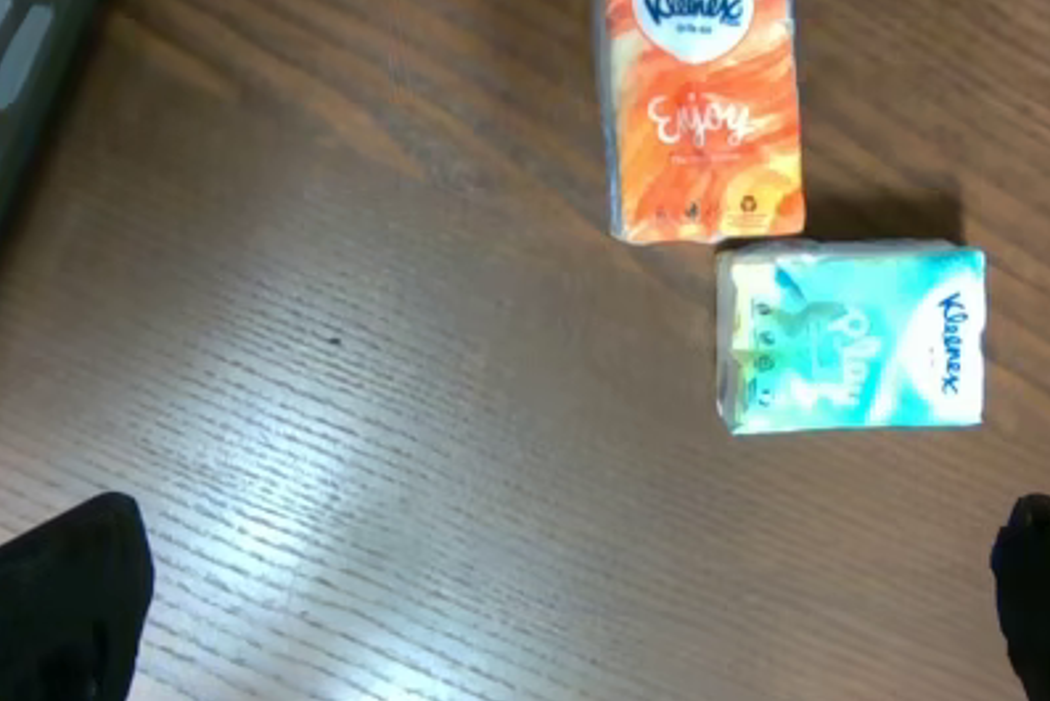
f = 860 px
the teal Kleenex pack near x=850, y=337 breadth: 5.2 cm
the teal Kleenex pack near x=850, y=337 measured length: 7.5 cm
spatial distance the teal Kleenex pack near x=850, y=337 to the orange Kleenex pack near x=699, y=101: 7.7 cm
depth of the teal Kleenex pack near x=850, y=337: 23.7 cm
